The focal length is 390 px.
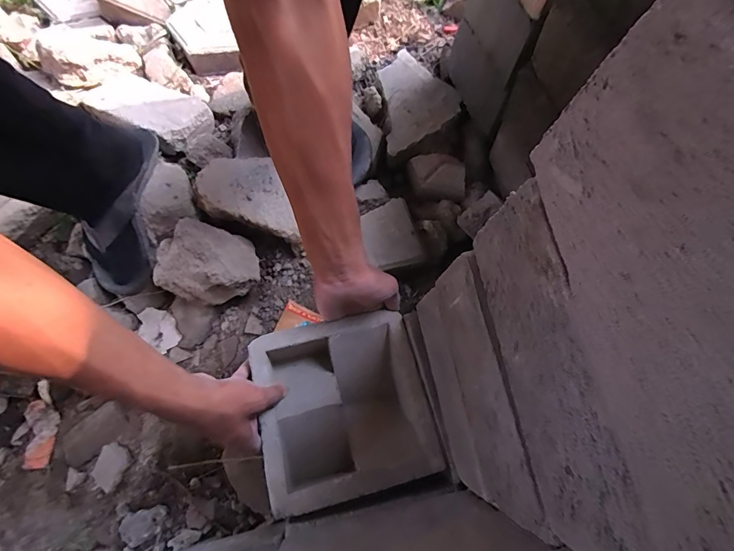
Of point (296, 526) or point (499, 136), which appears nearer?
point (296, 526)

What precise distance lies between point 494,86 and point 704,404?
583 mm

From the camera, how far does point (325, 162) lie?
1.099 ft

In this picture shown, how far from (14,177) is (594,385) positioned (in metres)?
0.487

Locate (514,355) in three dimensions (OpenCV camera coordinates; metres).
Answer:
(0.096, 0.052, 0.253)

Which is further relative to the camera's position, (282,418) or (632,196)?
(282,418)

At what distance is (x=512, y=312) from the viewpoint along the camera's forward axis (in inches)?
9.59

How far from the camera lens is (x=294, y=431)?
1.541 ft

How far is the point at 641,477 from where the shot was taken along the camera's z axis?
0.156 meters

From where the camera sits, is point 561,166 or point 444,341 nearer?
point 561,166

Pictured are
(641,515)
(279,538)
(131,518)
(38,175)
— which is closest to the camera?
(641,515)

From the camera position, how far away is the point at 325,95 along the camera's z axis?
0.977ft

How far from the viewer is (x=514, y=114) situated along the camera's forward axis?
556 mm

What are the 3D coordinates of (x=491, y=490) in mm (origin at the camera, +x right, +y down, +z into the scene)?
(105, 183, 331)

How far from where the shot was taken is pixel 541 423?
232mm

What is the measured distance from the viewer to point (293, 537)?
400 mm

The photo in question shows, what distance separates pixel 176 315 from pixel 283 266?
0.178m

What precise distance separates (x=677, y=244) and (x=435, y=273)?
507 millimetres

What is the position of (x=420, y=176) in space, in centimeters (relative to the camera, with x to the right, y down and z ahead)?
(9.0, -16.8, 66.1)

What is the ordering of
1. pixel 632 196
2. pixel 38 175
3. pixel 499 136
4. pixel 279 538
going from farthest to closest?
pixel 499 136 → pixel 279 538 → pixel 38 175 → pixel 632 196

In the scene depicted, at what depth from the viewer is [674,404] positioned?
0.439ft

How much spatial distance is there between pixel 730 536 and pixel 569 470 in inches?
3.67

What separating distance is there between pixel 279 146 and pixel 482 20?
457mm
